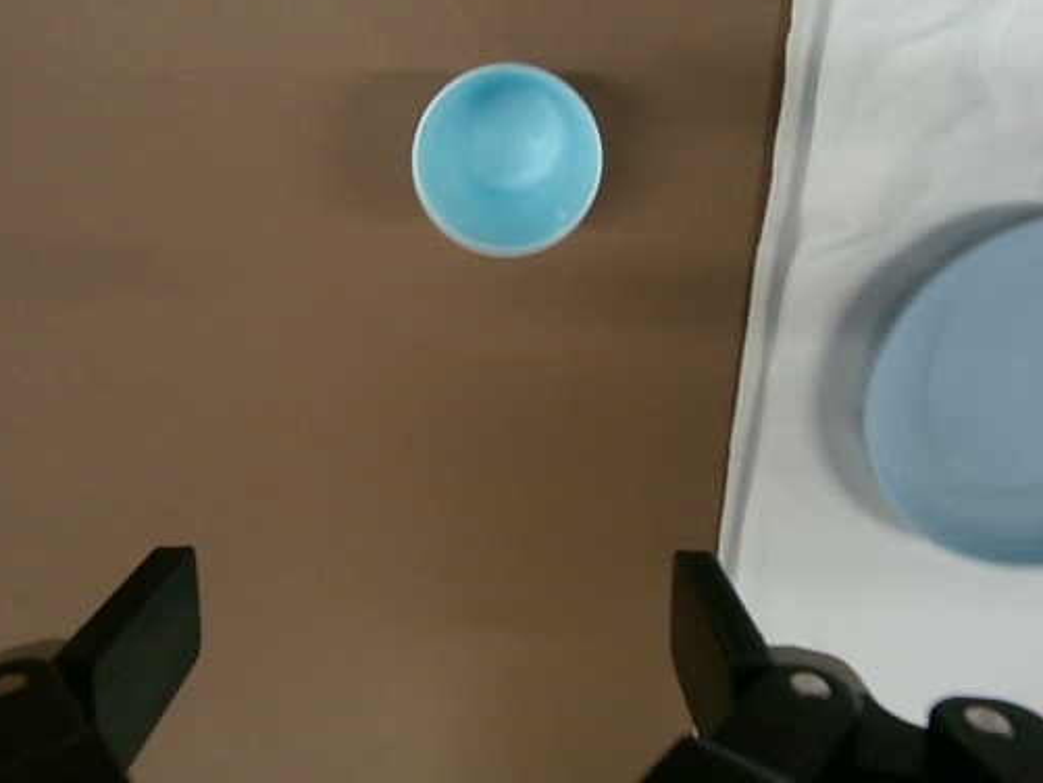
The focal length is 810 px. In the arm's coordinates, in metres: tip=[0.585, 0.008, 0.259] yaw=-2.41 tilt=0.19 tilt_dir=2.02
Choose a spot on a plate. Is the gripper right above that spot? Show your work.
Plate: at (1004, 417)
Going straight down, the gripper lands at: (492, 273)
Error right in the image ≈ 0.272 m
Error up in the image ≈ -0.079 m
Image right, in the arm's axes = (cos(yaw), sin(yaw)) = (cos(-2.41), sin(-2.41)) = (-0.744, -0.668)
Image up, in the arm's axes = (-sin(yaw), cos(yaw)) = (0.668, -0.744)
Move = error right * image right + error up * image up = 0.272 * (-0.744, -0.668) + (-0.079) * (0.668, -0.744) = (-0.255, -0.123) m
Target = tip + move = (0.585, 0.008) + (-0.255, -0.123) = (0.330, -0.115) m
Length of the move = sqrt((-0.255)^2 + (-0.123)^2) = 0.283 m
Lined up (within 0.02 m)? 0.283 >= 0.02, so no
